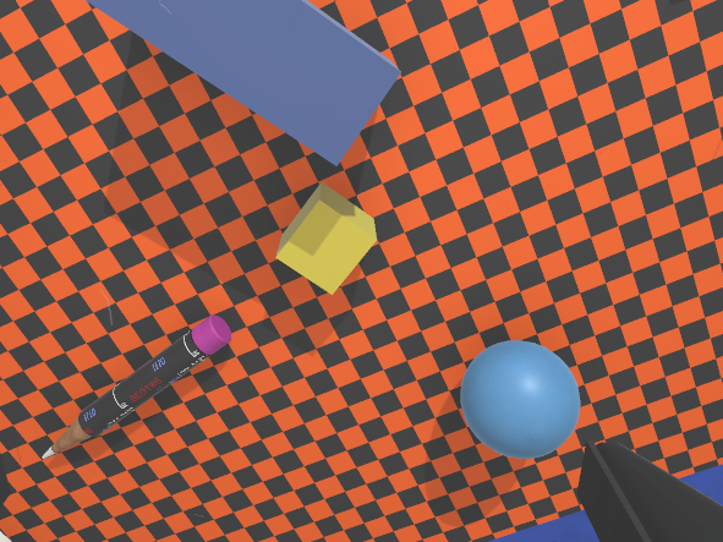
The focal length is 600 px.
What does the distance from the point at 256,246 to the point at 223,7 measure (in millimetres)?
123

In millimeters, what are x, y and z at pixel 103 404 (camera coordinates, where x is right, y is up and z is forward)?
(-137, -71, 314)

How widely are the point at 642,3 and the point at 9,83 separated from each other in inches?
11.00

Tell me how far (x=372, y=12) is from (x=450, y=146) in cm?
6.9

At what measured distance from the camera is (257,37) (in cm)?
20.3

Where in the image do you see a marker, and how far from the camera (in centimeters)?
[146, 382], 30.6 centimeters

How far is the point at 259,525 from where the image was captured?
36.9 cm

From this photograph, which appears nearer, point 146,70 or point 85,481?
point 146,70

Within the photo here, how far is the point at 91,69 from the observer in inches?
10.17

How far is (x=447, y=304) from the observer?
1.020 ft

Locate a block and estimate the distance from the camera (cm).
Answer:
(327, 239), 26.4 cm

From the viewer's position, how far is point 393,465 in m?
0.353

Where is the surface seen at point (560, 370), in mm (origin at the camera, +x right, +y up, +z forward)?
(93, -46, 284)

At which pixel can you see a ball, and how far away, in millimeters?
(520, 399), 274 millimeters

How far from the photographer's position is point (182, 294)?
0.999 feet

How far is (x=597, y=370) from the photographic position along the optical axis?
12.98 inches

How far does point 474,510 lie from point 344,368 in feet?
0.419

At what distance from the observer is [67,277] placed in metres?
0.299
